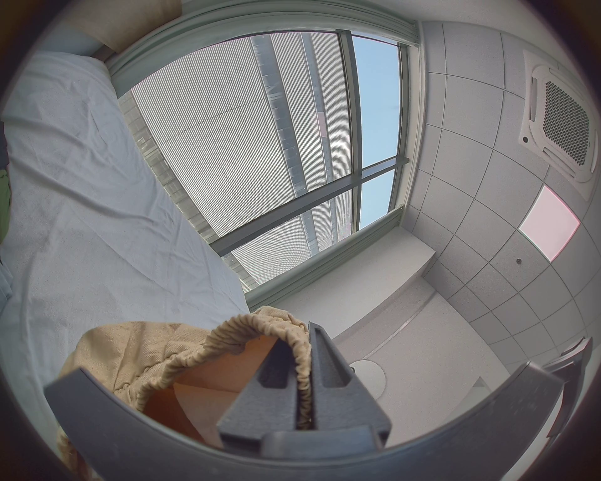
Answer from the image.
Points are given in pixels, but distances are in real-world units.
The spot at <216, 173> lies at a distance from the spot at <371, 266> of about 2.17 m.
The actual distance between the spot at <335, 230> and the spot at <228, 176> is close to 1.38 m.
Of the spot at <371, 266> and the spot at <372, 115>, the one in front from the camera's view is the spot at <372, 115>.
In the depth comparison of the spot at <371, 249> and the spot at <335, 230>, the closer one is the spot at <335, 230>.
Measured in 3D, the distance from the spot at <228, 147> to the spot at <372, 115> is 1.48 m.
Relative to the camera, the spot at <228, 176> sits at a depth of 1.09 m.
